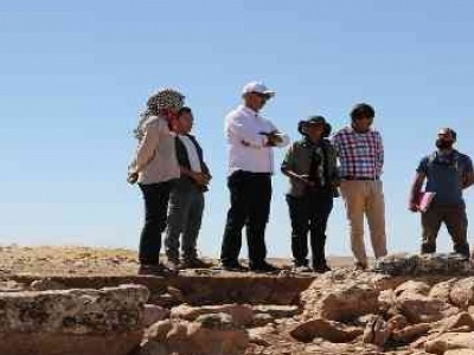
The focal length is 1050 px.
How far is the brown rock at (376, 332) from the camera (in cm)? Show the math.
Edges: (381, 315), (373, 345)
True size ≈ 19.1 cm
Apparent size = √((381 - 373)² + (345 - 315)²) = 31 px
Distance = focal length × true size / apparent size = 1050 × 19.1 / 31 = 646.9 cm
